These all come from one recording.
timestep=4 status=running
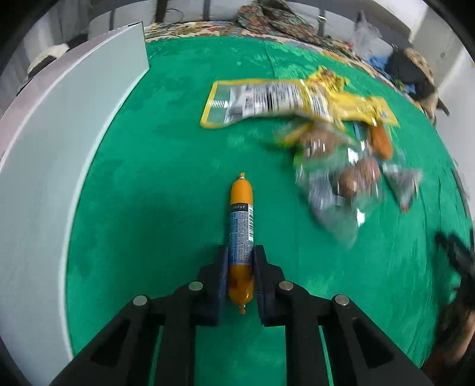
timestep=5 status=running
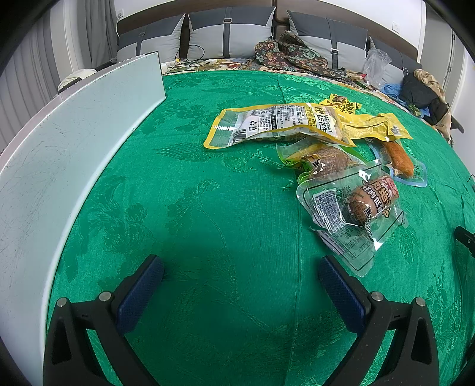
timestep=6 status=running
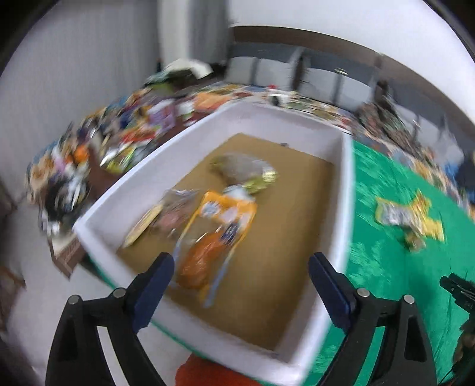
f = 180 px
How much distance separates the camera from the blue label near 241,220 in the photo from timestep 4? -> It's about 0.124 m away.
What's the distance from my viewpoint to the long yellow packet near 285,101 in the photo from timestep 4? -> Roughly 0.157 m.
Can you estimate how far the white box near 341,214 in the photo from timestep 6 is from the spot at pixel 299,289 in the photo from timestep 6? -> About 0.121 m.
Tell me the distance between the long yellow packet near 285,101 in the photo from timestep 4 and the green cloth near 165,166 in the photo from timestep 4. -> roughly 0.130 m
